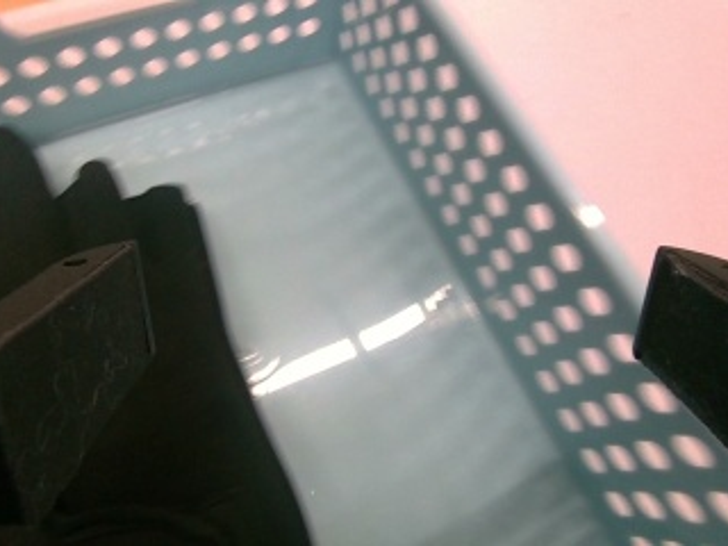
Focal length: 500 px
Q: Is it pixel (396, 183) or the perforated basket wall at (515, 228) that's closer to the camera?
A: The perforated basket wall at (515, 228).
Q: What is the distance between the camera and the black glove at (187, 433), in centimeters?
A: 15.1 centimeters.
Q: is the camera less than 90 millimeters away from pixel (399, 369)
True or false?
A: False.
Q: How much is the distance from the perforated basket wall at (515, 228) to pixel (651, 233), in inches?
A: 4.4 inches.
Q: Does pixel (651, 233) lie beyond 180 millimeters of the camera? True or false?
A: True.
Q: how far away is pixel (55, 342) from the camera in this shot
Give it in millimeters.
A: 62 millimeters.
